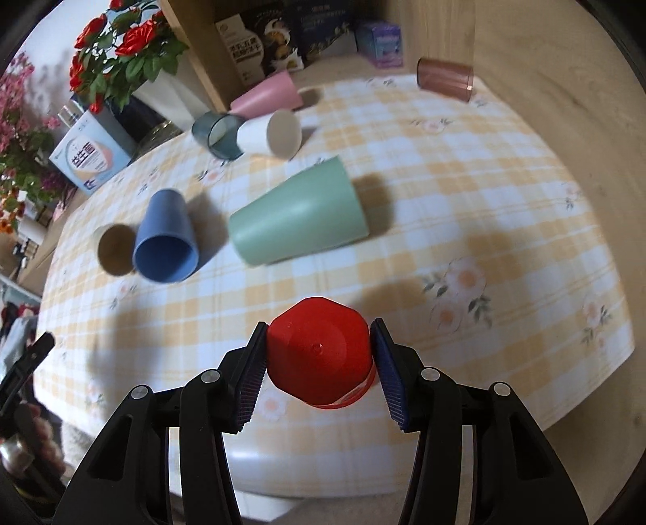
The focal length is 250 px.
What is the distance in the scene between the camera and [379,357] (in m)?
0.096

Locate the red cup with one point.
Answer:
(321, 351)

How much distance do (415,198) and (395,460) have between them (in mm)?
238

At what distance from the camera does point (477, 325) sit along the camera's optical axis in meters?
0.168

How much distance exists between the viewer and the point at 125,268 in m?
0.270

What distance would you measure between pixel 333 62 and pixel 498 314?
2.249ft

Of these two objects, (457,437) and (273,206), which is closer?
(457,437)

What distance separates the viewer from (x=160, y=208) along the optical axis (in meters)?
0.226

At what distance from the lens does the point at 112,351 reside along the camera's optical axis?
0.234 meters

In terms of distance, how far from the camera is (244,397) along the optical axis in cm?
7.3

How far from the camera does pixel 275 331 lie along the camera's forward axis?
0.106 meters

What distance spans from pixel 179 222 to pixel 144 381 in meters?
0.182

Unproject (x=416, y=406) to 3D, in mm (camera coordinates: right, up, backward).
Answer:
(30, -42, -63)

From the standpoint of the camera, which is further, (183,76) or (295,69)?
(295,69)

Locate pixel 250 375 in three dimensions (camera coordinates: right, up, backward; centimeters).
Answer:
(-2.5, -3.9, -8.3)

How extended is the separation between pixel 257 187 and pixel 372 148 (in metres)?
0.149

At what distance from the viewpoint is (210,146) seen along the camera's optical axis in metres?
0.290

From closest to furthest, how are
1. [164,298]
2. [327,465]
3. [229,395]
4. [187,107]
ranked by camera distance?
[229,395], [327,465], [164,298], [187,107]

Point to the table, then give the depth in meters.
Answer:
[464, 194], 0.222 meters
